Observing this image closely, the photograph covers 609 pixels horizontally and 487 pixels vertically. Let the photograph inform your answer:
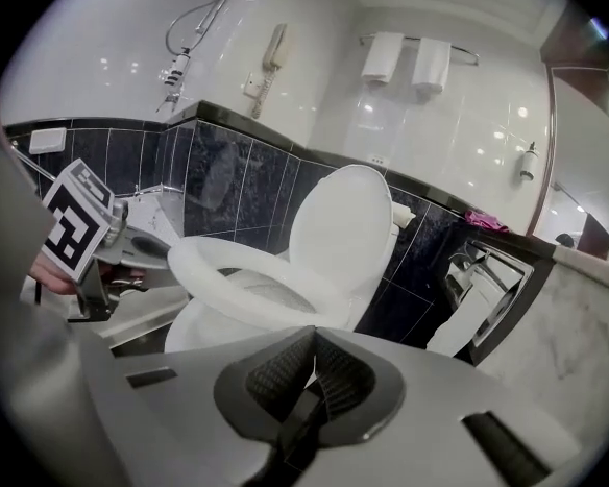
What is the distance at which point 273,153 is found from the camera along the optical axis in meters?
0.672

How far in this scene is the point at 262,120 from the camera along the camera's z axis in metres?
0.539

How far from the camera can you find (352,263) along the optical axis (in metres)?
0.516

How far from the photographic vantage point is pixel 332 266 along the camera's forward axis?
21.62 inches

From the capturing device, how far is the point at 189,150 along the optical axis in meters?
0.403

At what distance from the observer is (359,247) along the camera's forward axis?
509 millimetres

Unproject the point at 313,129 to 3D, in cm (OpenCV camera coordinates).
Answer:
(4.0, -62.8, 76.4)

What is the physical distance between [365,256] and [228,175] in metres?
0.585

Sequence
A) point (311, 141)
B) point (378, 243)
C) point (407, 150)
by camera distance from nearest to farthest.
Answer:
point (378, 243), point (407, 150), point (311, 141)

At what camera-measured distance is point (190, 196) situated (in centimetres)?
47.5

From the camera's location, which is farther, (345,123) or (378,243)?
(345,123)

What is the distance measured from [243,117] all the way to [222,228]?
1.477ft

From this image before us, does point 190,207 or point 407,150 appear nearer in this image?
point 190,207

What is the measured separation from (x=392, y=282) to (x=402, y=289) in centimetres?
5.9

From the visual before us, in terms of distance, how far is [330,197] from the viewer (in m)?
0.563

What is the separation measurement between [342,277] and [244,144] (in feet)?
2.045

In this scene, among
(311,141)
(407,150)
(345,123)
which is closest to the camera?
(407,150)

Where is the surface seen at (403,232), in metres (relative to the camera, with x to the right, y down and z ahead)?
(0.434, -0.053, 0.620)

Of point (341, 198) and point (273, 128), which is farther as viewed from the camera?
point (273, 128)

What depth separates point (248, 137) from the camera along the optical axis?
53.7 centimetres

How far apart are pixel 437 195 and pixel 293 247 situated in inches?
25.11

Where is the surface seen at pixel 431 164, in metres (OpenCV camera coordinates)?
(0.521, -0.338, 0.502)

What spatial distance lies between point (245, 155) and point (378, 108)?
2.095ft
